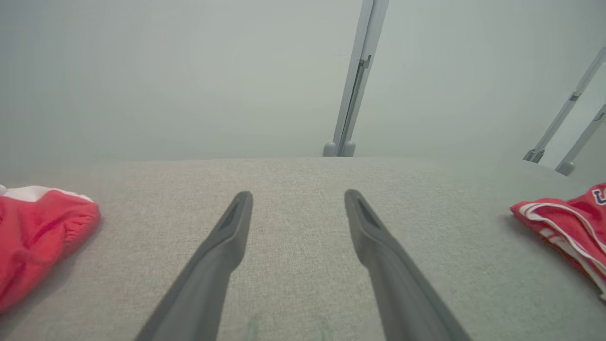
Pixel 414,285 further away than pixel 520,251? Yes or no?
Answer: no
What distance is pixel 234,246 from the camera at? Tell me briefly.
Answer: About 3.0 in from the camera.
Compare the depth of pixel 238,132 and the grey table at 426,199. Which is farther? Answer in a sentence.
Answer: I'd go with pixel 238,132.
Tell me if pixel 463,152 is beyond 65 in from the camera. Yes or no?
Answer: no
